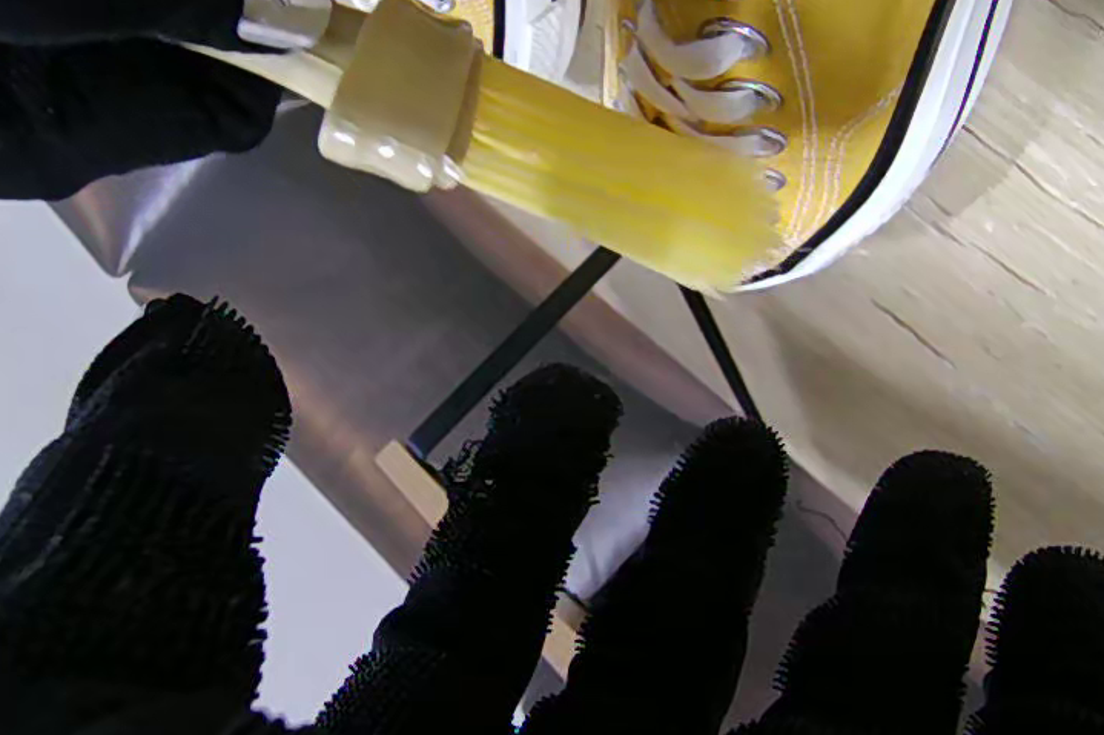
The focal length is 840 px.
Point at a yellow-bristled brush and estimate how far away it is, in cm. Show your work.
Position in the image: (444, 121)
Opposite edges: (243, 19), (764, 264)
Span in the image = √((764 - 243)² + (264 - 19)²) = 576 px
Actual span ≈ 9.9 cm
Distance from the camera = focal length · actual span / span in the image = 840 · 9.9 / 576 = 14.4 cm
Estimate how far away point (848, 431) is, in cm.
40.2
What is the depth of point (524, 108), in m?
0.144
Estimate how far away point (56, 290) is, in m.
0.597
